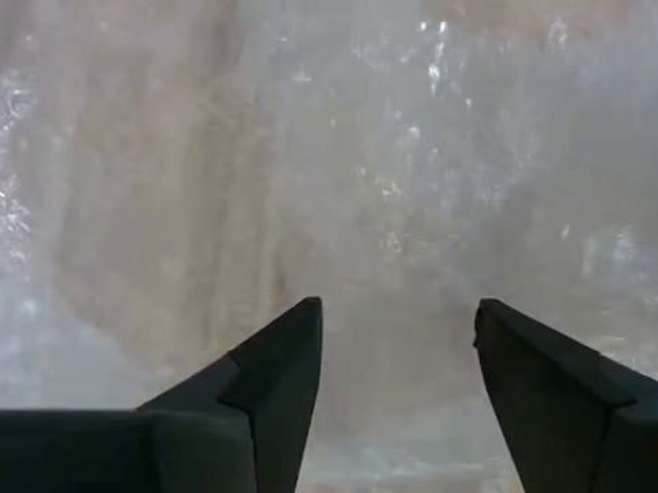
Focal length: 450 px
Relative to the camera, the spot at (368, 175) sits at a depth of 6.3 inches.
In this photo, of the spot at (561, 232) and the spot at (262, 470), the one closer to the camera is the spot at (262, 470).
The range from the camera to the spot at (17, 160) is 6.8 inches.
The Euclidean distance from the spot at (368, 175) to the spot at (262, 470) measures 4.5 inches.
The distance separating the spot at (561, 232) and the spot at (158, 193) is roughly 5.7 inches.
